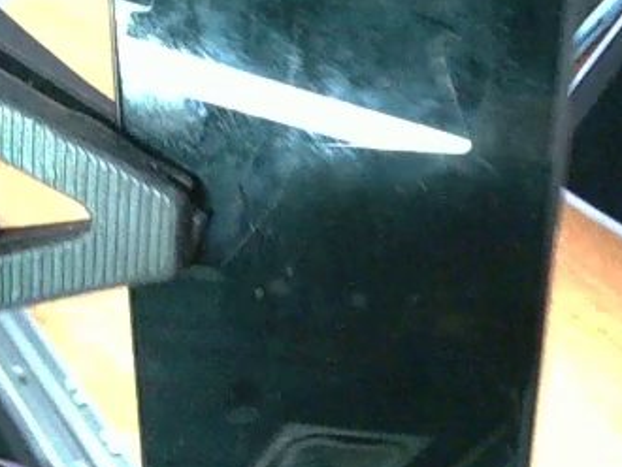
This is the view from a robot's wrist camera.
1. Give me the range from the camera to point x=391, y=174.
Point x=391, y=174 sits about 11.3 cm away.
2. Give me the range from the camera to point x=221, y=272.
Point x=221, y=272 sits about 12.6 cm away.
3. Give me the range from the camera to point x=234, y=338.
Point x=234, y=338 sits about 12.8 cm away.
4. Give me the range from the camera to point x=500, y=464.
Point x=500, y=464 sits about 12.0 cm away.
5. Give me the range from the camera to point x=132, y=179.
Point x=132, y=179 sits about 11.8 cm away.
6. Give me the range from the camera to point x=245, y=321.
Point x=245, y=321 sits about 12.7 cm away.
